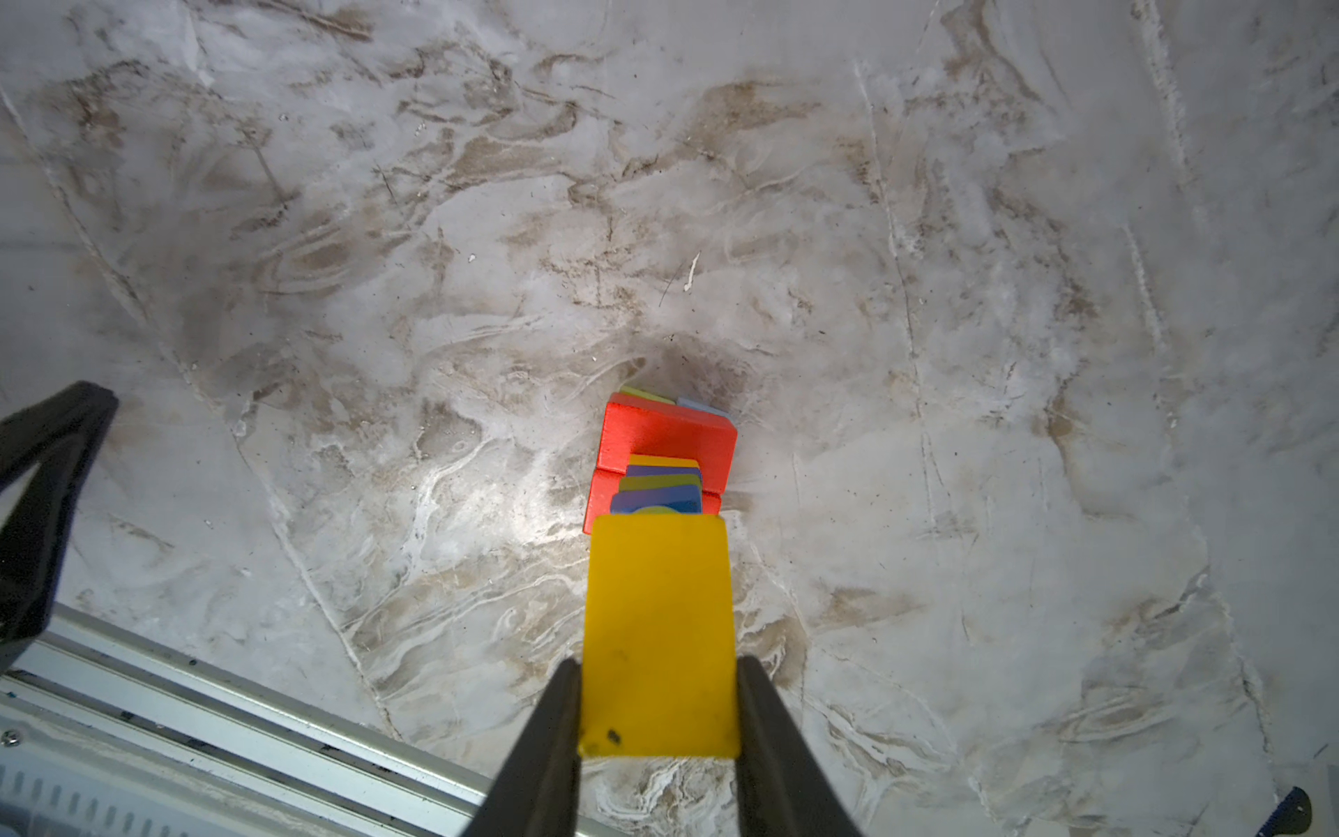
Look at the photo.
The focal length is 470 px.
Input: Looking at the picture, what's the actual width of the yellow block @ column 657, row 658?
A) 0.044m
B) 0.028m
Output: B
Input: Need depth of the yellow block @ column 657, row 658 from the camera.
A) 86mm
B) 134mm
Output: A
